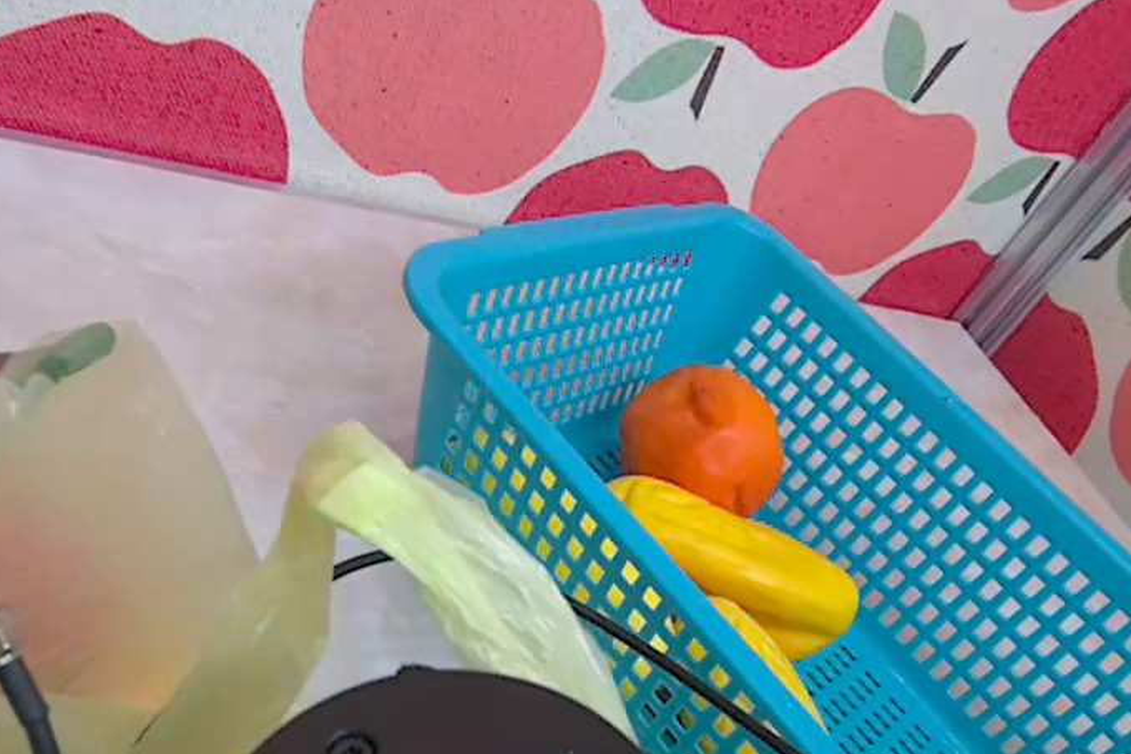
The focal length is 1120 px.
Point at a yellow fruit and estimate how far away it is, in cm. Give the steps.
Location: (744, 560)
Endpoints: (633, 476), (843, 632)
Apparent size = √((843 − 633)² + (632 − 476)²) = 262 px
Real size ≈ 10.3 cm
Distance from the camera = focal length × real size ÷ apparent size = 1120 × 10.3 ÷ 262 = 44.0 cm
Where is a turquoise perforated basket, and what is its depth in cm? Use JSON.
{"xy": [1055, 718], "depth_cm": 50.3}
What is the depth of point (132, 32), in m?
0.568
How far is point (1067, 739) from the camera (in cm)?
50.3
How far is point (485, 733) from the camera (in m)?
0.143
